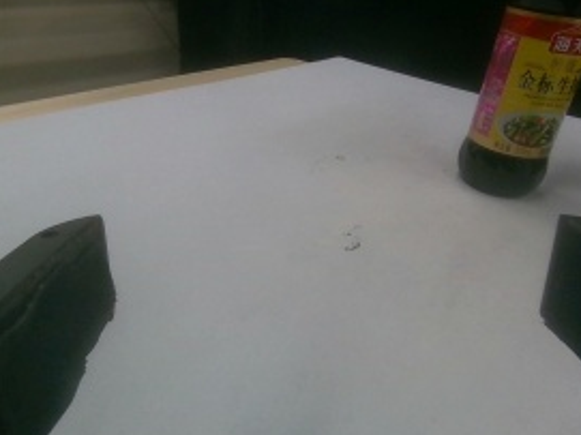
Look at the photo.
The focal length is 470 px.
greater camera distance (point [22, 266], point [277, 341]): Point [277, 341]
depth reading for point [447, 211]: 0.332 metres
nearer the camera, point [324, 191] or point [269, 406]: Point [269, 406]
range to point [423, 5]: 0.922 metres
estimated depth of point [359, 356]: 0.208 metres
